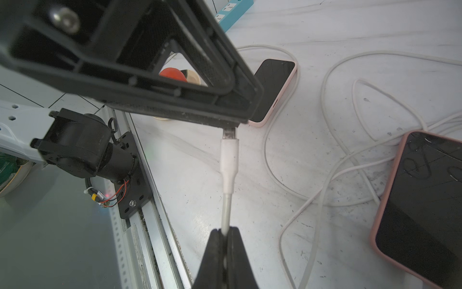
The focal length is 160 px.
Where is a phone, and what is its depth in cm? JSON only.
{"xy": [416, 234], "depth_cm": 16.5}
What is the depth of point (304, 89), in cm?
29.9
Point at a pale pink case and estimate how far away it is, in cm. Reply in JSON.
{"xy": [259, 124], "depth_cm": 29.4}
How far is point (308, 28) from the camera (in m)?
0.368
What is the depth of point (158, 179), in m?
0.325
